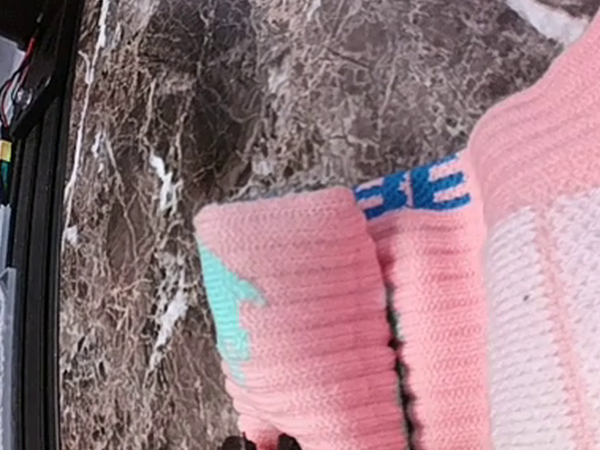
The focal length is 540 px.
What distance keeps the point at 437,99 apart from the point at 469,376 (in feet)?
0.18

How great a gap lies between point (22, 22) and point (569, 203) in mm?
362

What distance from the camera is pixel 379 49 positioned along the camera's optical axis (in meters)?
0.12

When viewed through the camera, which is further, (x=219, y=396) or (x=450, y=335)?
(x=219, y=396)

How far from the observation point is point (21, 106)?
0.31 metres

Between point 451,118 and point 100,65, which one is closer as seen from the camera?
point 451,118

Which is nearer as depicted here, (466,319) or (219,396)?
(466,319)

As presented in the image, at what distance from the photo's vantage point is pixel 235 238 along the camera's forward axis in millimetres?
86

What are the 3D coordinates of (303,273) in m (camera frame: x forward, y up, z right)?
(0.086, -0.008, 0.001)

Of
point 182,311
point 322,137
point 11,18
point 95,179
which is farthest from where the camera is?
point 11,18

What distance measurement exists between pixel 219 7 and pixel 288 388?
14.3 cm

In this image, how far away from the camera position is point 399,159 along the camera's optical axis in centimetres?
11.1

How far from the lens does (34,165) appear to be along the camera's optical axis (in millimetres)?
287

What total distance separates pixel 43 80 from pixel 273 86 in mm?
214

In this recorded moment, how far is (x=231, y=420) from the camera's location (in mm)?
126

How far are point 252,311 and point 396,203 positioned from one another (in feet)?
0.11

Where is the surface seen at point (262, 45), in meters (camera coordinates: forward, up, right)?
(0.156, 0.054, -0.011)

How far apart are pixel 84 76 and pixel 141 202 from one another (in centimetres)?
12.3

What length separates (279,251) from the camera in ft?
0.28

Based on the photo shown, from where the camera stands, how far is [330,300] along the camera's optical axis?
3.41 inches

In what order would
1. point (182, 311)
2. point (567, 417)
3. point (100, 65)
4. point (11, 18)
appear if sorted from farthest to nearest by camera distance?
point (11, 18)
point (100, 65)
point (182, 311)
point (567, 417)

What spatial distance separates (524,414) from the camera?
0.241ft

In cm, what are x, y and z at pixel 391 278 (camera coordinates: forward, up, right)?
(9.1, -0.9, 1.5)
